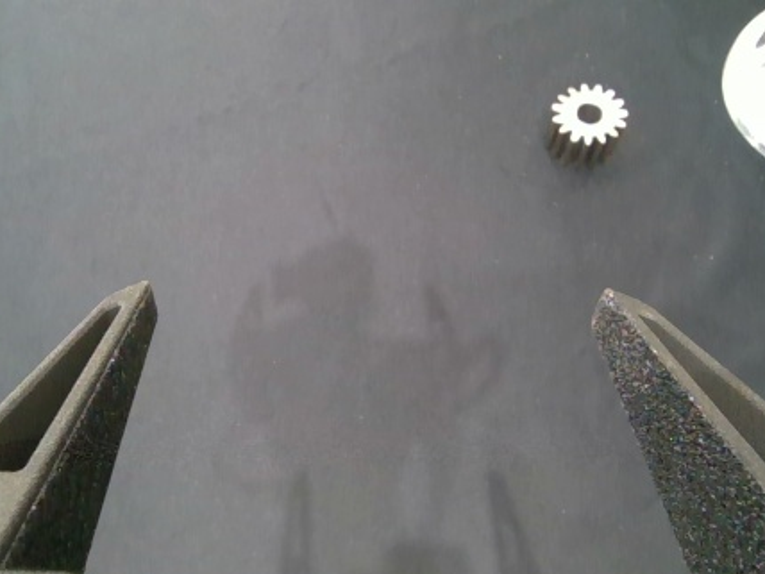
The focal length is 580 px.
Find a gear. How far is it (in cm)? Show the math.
Position in the image: (590, 113)
Edges: (551, 120), (624, 126)
Apparent span = sqrt((624 - 551)^2 + (126 - 120)^2) = 73 px
Real span: about 4.1 cm
Depth = focal length * real span / apparent span = 580 * 4.1 / 73 = 32.6 cm
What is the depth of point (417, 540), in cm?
30.3
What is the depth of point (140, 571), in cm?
31.4
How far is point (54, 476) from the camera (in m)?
0.077
